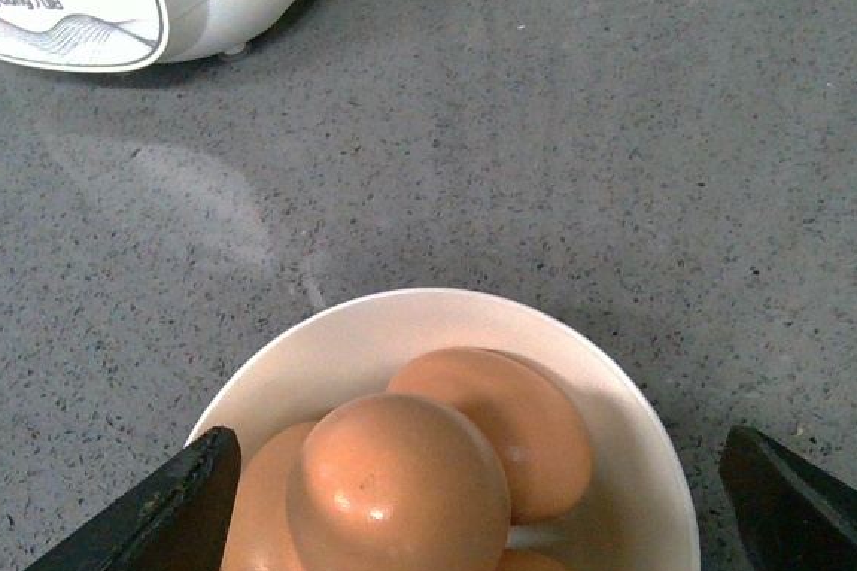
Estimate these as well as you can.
(1) Which image half, right or left, should the arm drop a lid in so it shares a side with the part of the white bowl at pixel (658, 556)?
Solution: right
(2) If the gripper slid straight sideways into the white kitchen appliance at pixel (109, 9), which side of the white kitchen appliance at pixel (109, 9), as the camera sees it, would take the hit, left or right?
Solution: right
(3) Is the pixel column number of the white kitchen appliance at pixel (109, 9) higher than that of the image's centre column?
Solution: no
